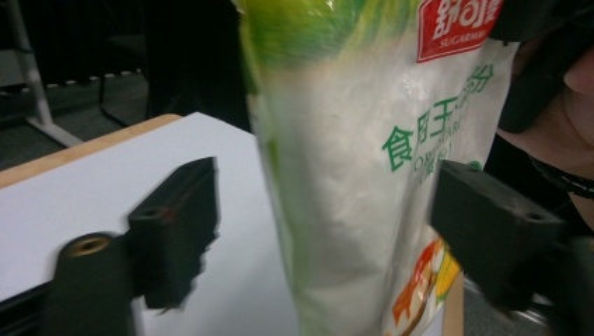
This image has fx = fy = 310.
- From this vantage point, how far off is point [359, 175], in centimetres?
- Roughly 7.6 cm.
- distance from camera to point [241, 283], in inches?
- Roughly 12.2 in.
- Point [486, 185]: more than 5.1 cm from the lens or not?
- Yes.
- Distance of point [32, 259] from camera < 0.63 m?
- Yes.
